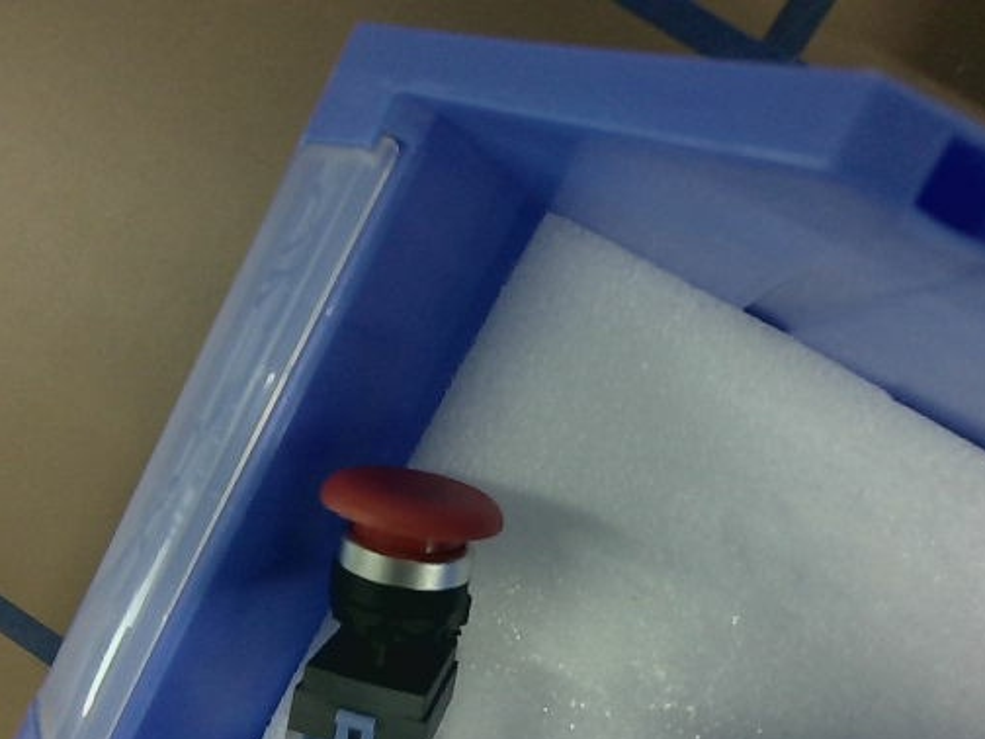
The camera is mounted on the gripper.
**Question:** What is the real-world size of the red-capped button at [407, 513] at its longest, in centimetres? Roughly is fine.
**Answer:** 4

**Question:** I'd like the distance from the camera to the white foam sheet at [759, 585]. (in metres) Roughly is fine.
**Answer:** 0.21

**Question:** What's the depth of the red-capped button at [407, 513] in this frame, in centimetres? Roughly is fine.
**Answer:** 18

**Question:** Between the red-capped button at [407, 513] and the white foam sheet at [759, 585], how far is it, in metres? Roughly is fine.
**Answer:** 0.09

